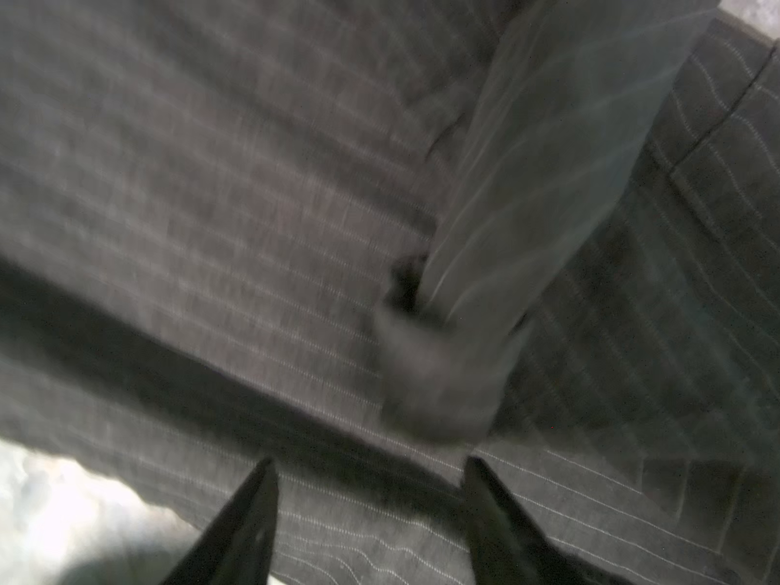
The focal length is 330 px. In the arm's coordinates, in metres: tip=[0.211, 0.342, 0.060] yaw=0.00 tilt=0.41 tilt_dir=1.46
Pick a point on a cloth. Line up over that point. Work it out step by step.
Cloth: pixel (172, 177)
Where the gripper would land: (356, 404)
Error right in the picture ≈ -0.071 m
Error up in the picture ≈ 0.088 m
Picture right, in the arm's axes = (cos(yaw), sin(yaw)) = (cos(0.00), sin(0.00)) = (1.000, 0.000)
Picture up, in the arm's axes = (-sin(yaw), cos(yaw)) = (0.000, 1.000)
Move = error right × picture right + error up × picture up = -0.071 × (1.000, 0.000) + 0.088 × (0.000, 1.000) = (-0.071, 0.088) m
New position = tip + move = (0.211, 0.342) + (-0.071, 0.088) = (0.140, 0.430) m
Distance to move = √((-0.071)² + 0.088²) = 0.113 m
Lined up already (within 0.02 m)? 0.113 ≥ 0.02, so no
